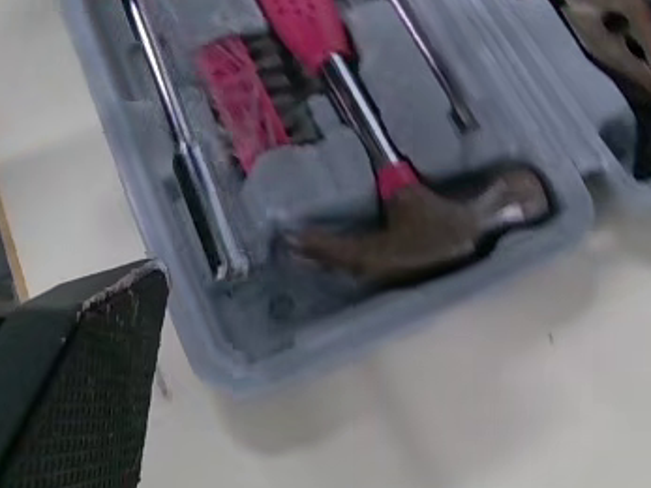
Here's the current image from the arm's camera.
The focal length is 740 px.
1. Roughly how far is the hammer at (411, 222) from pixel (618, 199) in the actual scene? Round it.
I'd say 0.06 meters.
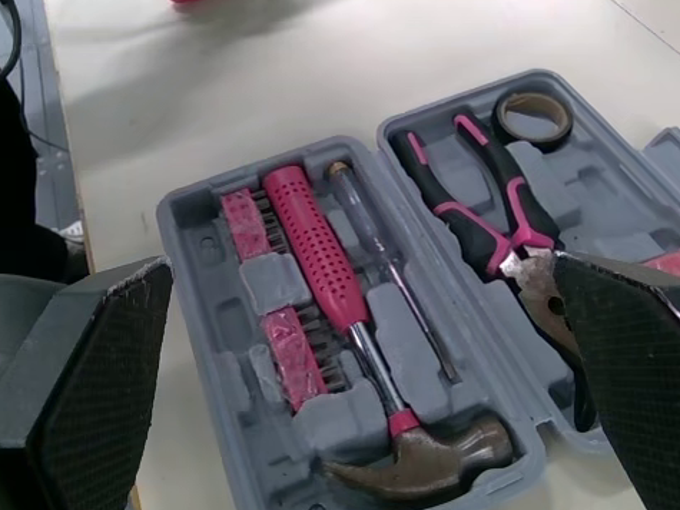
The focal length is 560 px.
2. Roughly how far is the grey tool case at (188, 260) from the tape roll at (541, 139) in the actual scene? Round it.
I'd say 0.21 meters.
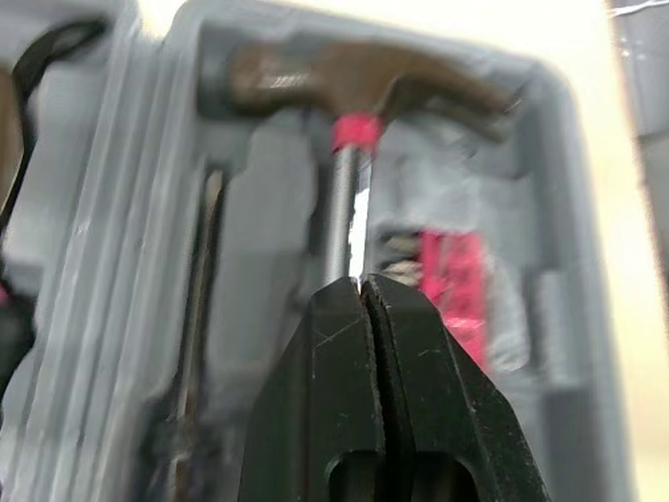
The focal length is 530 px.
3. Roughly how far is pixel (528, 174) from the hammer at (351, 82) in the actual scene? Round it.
I'd say 0.06 meters.
